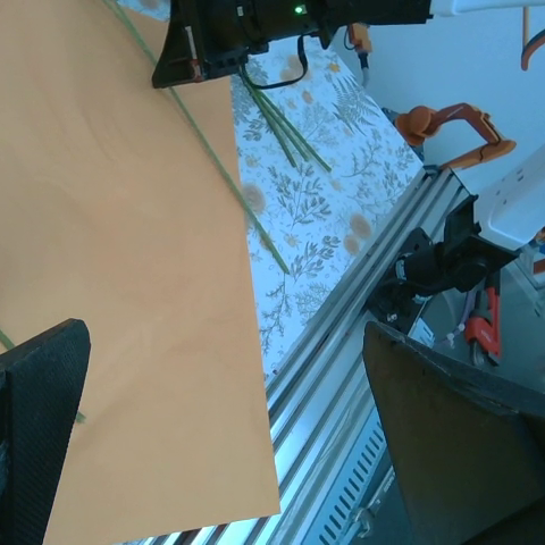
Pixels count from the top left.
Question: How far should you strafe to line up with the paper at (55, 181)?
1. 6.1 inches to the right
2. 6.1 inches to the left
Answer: 2

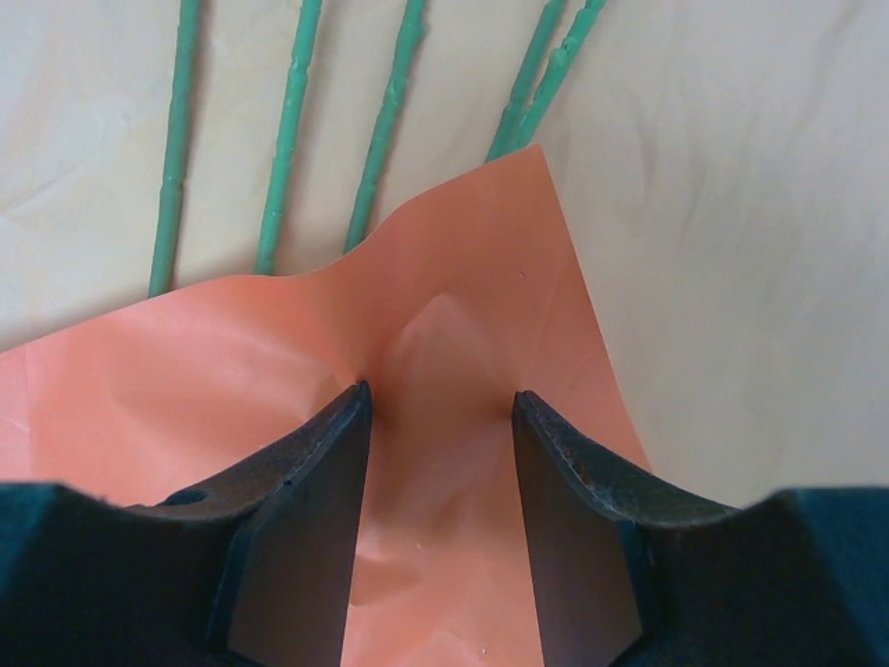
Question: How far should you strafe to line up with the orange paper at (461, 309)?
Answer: 0.2 inches to the right.

